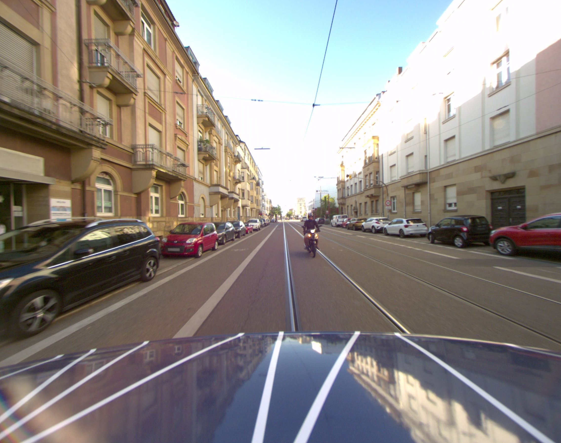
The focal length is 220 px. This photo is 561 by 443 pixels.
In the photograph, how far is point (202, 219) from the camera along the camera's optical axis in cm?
2109

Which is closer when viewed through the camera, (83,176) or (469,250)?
(83,176)

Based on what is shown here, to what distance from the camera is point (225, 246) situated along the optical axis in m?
14.5

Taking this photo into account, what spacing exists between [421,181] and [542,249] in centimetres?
1305

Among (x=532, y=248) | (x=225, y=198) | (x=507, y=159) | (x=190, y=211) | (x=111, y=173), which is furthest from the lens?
(x=225, y=198)

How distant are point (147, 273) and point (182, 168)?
1062cm

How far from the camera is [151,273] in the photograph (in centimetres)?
617

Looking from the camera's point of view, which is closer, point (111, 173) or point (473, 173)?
point (111, 173)

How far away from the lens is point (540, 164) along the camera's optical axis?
10679 millimetres

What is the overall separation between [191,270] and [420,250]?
1046cm

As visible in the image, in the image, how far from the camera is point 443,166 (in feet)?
56.4

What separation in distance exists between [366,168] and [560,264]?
25.1 meters

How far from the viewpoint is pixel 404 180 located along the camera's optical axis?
71.1ft

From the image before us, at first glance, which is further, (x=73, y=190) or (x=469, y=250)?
(x=469, y=250)

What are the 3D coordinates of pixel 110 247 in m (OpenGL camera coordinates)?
(-3.64, -0.56, -4.84)

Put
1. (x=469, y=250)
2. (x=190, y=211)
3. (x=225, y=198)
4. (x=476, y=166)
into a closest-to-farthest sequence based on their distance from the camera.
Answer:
(x=469, y=250) < (x=476, y=166) < (x=190, y=211) < (x=225, y=198)

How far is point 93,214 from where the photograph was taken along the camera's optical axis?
29.7ft

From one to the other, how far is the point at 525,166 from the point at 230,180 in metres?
28.3

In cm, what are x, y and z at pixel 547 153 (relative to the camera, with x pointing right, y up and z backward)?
(1241, 317, -1036)

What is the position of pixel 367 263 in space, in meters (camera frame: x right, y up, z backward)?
(3.14, -1.53, -8.13)

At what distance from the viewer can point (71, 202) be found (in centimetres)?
816

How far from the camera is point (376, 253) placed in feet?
33.3

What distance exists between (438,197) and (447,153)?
3382 mm
